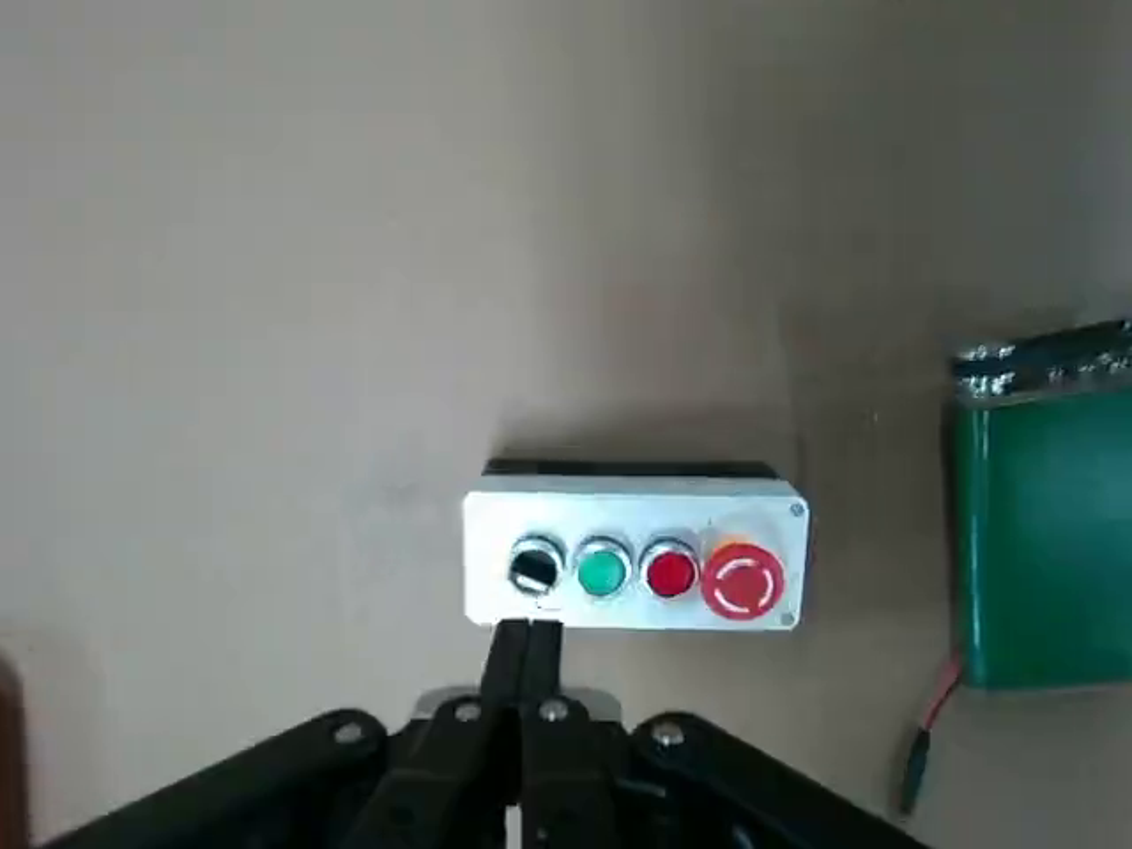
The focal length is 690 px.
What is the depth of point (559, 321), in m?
0.385
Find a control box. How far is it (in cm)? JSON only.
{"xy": [665, 547], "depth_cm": 33.1}
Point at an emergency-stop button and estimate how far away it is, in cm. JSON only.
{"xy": [745, 575], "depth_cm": 32.1}
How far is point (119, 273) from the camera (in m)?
0.385
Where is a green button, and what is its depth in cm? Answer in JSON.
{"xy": [598, 570], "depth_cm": 33.3}
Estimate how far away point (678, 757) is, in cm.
9.8
